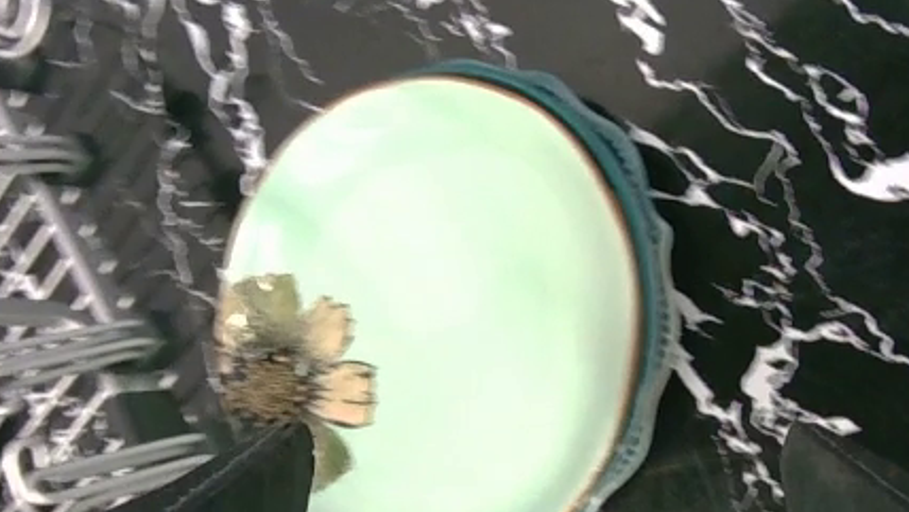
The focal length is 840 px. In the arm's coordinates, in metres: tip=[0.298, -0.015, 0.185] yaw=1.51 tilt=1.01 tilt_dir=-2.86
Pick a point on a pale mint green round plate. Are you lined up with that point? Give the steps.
Pale mint green round plate: pixel (434, 209)
Spot straight below the gripper: (774, 408)
Error right in the image ≈ -0.130 m
Error up in the image ≈ 0.081 m
Image right, in the arm's axes = (cos(yaw), sin(yaw)) = (cos(1.51), sin(1.51)) = (0.061, 0.998)
Image up, in the arm's axes = (-sin(yaw), cos(yaw)) = (-0.998, 0.061)
Move = error right × image right + error up × image up = -0.130 × (0.061, 0.998) + 0.081 × (-0.998, 0.061) = (-0.089, -0.125) m
Goal = tip + move = (0.298, -0.015) + (-0.089, -0.125) = (0.209, -0.140) m
Distance to move = √((-0.089)² + (-0.125)²) = 0.153 m
Lined up (within 0.02 m)? 0.153 ≥ 0.02, so no
